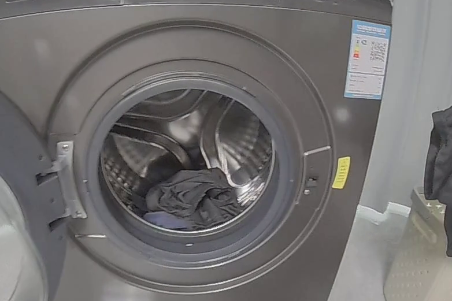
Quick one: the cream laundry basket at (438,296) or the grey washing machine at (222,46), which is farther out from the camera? The cream laundry basket.
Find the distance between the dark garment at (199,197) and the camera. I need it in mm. 614mm.
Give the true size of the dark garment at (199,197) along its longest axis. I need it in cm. 19.3cm.
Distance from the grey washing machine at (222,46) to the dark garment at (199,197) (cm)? 32.2cm.
